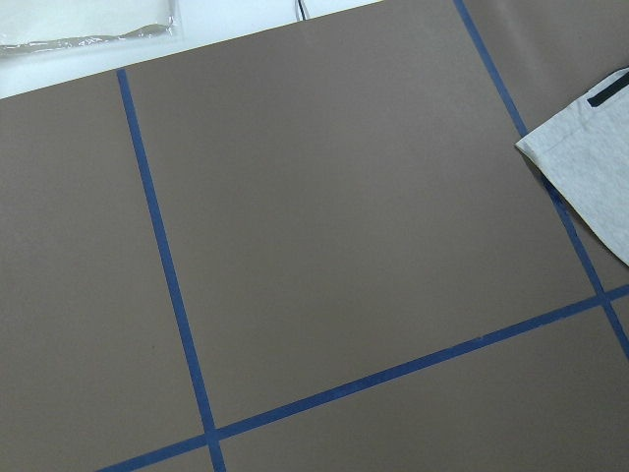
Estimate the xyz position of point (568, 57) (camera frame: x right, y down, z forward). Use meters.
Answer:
(0.295, -0.211, 0.530)

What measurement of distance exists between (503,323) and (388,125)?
23.6 centimetres

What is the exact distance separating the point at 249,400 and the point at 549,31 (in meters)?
0.532

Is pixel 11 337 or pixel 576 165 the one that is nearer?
pixel 11 337

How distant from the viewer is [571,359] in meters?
0.440

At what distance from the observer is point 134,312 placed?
1.434 ft

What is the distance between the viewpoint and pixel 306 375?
428mm

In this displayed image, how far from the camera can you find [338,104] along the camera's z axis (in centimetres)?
50.3

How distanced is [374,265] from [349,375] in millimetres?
109

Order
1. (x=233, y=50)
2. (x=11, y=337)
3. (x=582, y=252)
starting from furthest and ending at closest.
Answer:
1. (x=233, y=50)
2. (x=582, y=252)
3. (x=11, y=337)

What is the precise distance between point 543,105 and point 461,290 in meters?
0.236

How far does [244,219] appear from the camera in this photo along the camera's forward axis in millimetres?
465

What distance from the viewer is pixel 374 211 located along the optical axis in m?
0.472

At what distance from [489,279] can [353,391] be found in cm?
17.5

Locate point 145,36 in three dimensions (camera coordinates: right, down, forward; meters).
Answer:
(-0.235, -0.280, 0.634)

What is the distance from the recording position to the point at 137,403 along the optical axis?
41.7cm

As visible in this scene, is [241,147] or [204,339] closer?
[204,339]

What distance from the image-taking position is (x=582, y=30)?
54.1 centimetres

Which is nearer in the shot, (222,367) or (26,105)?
(222,367)

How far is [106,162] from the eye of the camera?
47.6 cm

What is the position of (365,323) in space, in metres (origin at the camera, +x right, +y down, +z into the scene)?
(0.048, 0.081, 0.442)

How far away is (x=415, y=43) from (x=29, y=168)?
0.441 metres

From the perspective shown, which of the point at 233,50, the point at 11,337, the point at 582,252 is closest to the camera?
the point at 11,337
